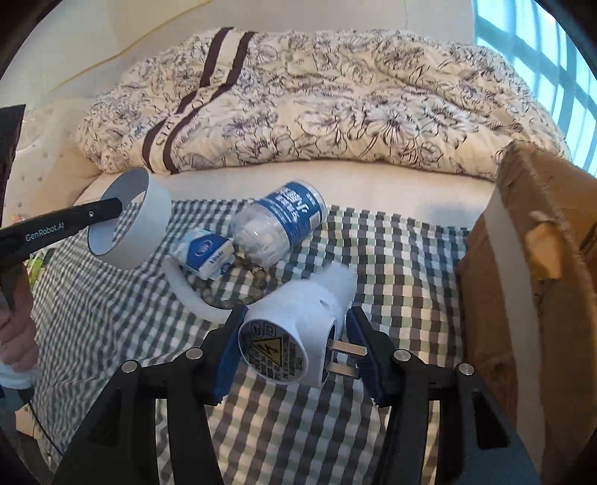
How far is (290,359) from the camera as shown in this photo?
8.7cm

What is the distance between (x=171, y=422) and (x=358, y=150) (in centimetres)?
35.9

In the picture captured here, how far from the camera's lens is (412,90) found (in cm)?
33.4

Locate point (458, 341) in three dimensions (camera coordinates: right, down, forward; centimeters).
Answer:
(13.7, 7.7, 15.1)

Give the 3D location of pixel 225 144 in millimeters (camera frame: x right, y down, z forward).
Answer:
(-130, -188, 365)

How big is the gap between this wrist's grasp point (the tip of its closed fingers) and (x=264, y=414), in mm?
99

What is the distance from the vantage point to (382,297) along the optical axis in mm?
195

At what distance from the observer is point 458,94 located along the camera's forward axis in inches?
11.22

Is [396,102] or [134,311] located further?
[396,102]

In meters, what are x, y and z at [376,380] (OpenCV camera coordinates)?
(0.027, 0.044, 0.066)

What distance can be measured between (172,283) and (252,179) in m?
0.210

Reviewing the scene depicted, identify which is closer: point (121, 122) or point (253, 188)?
point (253, 188)

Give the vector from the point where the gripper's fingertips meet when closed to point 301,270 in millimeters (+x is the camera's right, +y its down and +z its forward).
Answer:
(2, -17, 100)

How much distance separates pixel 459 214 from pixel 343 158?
0.197 meters

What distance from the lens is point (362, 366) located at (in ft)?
0.265

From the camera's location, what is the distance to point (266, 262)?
0.222 meters

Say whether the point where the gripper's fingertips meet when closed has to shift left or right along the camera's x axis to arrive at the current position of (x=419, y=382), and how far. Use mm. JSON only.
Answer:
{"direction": "right", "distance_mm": 37}

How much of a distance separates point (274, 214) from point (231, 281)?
3.46 inches

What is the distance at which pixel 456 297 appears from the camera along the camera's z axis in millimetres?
180

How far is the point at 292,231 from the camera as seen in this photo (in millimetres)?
216

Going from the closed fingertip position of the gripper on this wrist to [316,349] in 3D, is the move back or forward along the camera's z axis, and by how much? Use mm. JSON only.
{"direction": "back", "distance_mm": 45}

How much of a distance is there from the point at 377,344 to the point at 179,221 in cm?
32.8

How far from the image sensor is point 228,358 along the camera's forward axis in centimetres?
7.7

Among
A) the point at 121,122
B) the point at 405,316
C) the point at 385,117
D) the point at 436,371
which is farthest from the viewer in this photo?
the point at 121,122

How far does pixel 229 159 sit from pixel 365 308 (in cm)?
34.1

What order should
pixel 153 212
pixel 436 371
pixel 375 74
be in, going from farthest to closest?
pixel 375 74 → pixel 153 212 → pixel 436 371

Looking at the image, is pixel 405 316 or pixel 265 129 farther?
pixel 265 129
